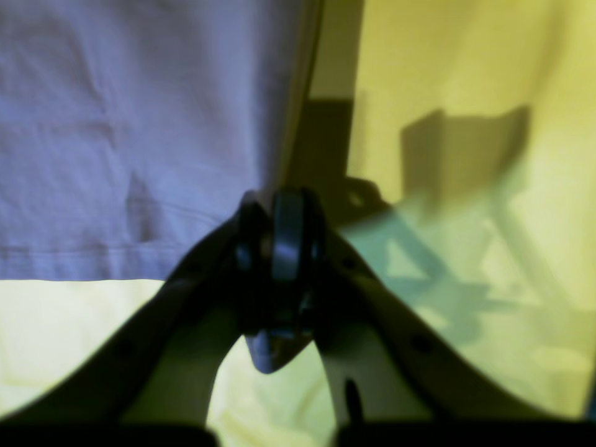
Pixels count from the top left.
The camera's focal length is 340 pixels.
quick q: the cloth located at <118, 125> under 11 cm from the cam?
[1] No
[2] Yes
1

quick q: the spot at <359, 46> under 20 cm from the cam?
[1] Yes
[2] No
1

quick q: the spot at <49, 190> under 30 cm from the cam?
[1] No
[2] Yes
2

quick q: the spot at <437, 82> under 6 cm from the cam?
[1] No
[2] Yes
1

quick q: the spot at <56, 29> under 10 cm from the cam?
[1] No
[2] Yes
1

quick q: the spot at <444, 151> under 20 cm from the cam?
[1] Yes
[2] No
1

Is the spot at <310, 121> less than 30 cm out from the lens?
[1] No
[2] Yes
2

